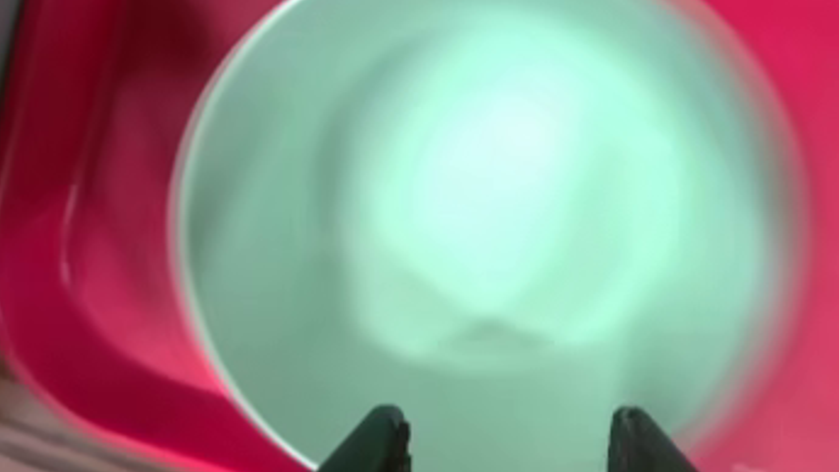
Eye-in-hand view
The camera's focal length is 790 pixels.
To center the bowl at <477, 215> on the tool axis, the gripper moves 0.9 cm left and 3.1 cm down.
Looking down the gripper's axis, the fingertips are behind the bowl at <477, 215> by 11.2 cm.
